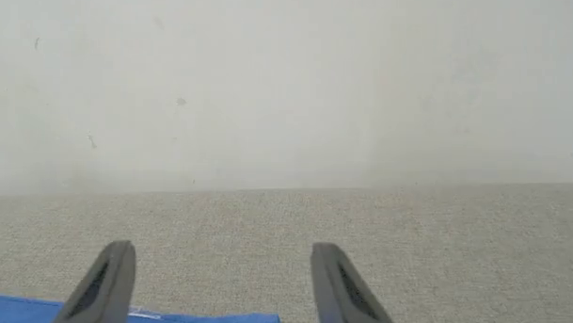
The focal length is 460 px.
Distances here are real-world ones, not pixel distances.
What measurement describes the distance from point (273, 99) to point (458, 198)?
0.227 m

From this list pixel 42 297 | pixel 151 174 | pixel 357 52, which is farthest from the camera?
pixel 151 174

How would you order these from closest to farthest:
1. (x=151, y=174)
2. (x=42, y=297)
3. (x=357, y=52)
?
(x=42, y=297)
(x=357, y=52)
(x=151, y=174)

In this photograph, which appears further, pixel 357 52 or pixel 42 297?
pixel 357 52

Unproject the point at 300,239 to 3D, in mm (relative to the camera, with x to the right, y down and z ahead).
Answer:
(11, 62, 367)

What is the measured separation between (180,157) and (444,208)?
0.324 m

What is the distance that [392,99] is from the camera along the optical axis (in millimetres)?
541

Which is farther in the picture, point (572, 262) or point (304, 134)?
point (304, 134)

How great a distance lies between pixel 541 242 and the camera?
0.365 meters

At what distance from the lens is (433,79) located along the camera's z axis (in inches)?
20.83

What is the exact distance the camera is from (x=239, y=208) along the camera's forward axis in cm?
41.3

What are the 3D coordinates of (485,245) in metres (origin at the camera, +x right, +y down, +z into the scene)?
(0.145, 0.062, 0.360)

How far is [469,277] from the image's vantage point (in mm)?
326

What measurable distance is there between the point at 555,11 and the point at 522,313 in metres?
0.327

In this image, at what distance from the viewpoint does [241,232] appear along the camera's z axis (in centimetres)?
37.9

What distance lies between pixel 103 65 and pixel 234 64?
153 millimetres

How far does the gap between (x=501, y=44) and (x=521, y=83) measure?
5.2cm

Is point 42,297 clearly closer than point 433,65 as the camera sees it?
Yes

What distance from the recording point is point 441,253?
13.79 inches

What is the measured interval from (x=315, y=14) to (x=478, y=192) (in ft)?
0.766

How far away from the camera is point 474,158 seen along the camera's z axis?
579mm

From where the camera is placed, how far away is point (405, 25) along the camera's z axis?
500 mm

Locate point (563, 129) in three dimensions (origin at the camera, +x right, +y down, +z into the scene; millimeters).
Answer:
(303, -34, 557)
